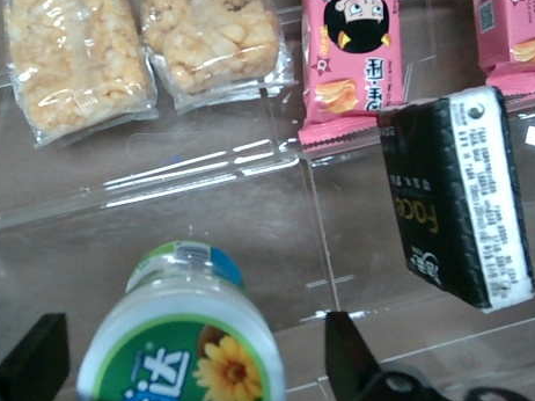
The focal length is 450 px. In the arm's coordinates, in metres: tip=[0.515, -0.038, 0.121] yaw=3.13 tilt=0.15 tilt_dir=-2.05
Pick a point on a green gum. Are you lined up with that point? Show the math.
Green gum: pixel (183, 361)
Where the gripper would land: (200, 317)
Gap right in the image ≈ -0.004 m
Gap up in the image ≈ 0.003 m
Image right, in the arm's axes = (cos(yaw), sin(yaw)) = (cos(3.13), sin(3.13)) = (-1.000, 0.012)
Image up, in the arm's axes = (-sin(yaw), cos(yaw)) = (-0.012, -1.000)
Move = gap right * image right + gap up * image up = -0.004 * (-1.000, 0.012) + 0.003 * (-0.012, -1.000) = (0.004, -0.003) m
New position = tip + move = (0.515, -0.038) + (0.004, -0.003) = (0.519, -0.041) m
Length of the move = sqrt(0.004^2 + (-0.003)^2) = 0.005 m
Lined up (within 0.02 m)? 0.005 < 0.02, so yes
